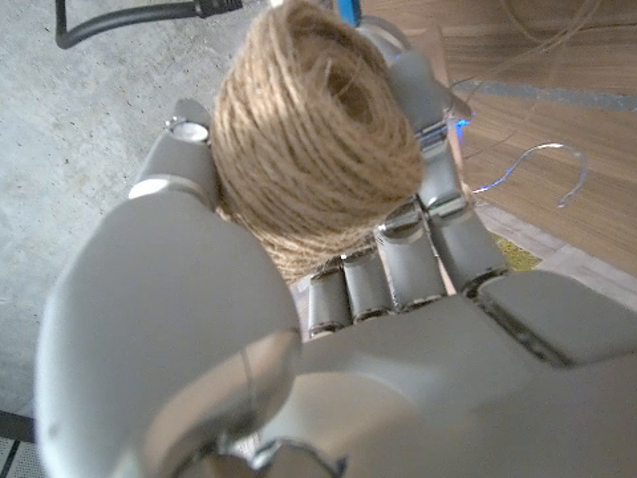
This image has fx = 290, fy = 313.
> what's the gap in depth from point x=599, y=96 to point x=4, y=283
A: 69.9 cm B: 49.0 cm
B: 49.0 cm
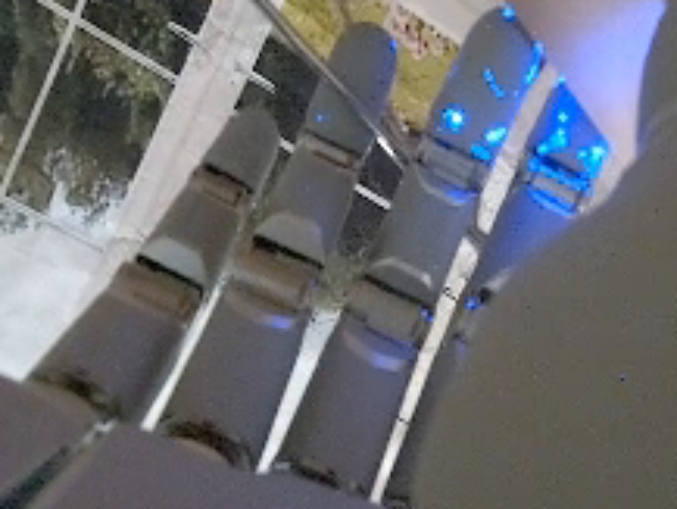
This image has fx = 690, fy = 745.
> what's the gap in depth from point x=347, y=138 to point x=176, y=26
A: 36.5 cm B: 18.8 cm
A: 36.5 cm
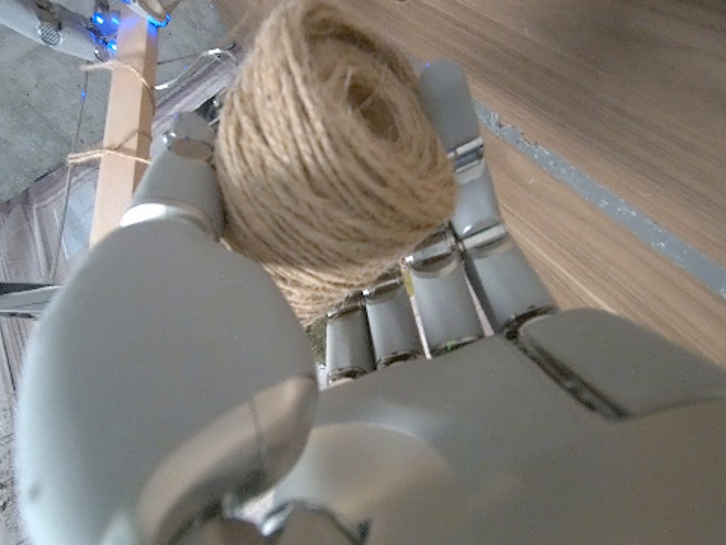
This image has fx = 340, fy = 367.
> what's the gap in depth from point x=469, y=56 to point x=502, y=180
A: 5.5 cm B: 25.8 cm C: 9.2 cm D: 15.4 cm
A: 5.5 cm
